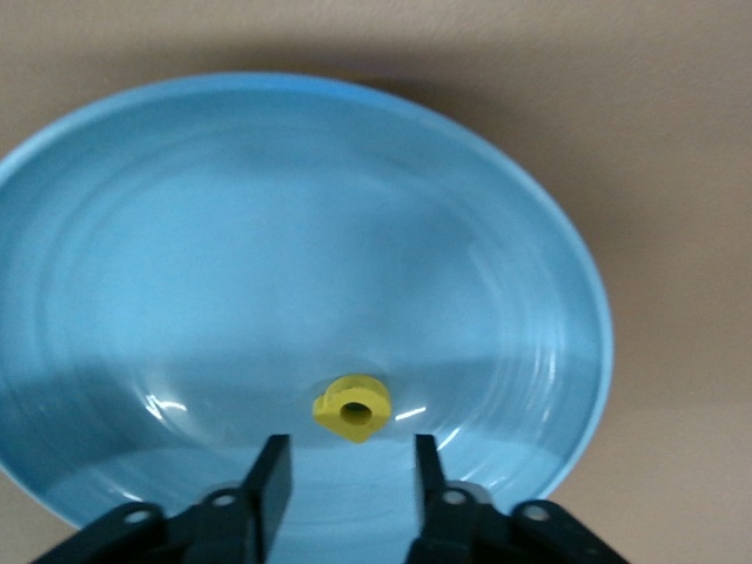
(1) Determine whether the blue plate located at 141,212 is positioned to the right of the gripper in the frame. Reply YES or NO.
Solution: NO.
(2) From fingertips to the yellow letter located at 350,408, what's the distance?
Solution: 1.9cm away.
